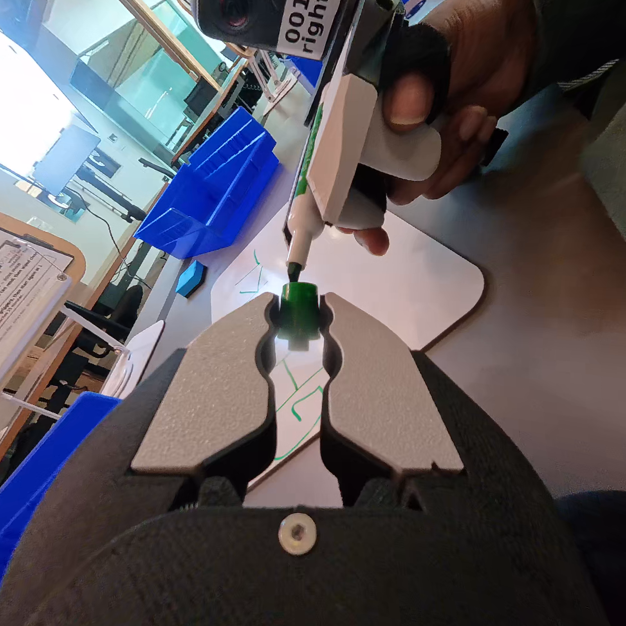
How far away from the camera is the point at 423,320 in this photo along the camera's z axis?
0.621 feet

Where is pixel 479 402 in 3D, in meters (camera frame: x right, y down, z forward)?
(0.076, 0.041, 0.147)

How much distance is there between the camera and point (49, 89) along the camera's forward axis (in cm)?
65.3

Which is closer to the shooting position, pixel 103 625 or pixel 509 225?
pixel 103 625

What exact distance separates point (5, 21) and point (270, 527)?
21.325 feet

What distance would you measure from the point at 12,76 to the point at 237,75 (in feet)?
11.554

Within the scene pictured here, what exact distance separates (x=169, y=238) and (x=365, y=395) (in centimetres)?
60.5

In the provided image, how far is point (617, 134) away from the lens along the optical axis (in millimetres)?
134

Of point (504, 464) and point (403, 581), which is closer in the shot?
point (403, 581)

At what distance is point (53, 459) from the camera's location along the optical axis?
9.99 inches

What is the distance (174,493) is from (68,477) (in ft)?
0.071

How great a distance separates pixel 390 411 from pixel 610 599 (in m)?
0.080

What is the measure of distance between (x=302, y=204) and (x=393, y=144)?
0.155ft

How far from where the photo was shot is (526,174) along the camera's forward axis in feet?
0.644

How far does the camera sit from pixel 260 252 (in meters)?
0.408

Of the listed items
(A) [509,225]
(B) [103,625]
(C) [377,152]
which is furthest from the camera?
(A) [509,225]

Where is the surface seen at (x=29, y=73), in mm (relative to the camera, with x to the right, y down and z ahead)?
(-554, -469, 601)

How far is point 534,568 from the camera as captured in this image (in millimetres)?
51

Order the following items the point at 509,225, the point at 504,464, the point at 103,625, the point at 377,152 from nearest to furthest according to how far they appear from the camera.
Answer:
the point at 103,625, the point at 504,464, the point at 377,152, the point at 509,225

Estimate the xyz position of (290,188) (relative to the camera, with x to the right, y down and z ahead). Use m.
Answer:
(-0.034, -0.181, 0.459)

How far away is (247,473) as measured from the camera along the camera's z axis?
0.071 metres

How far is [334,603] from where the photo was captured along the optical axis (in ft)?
0.139
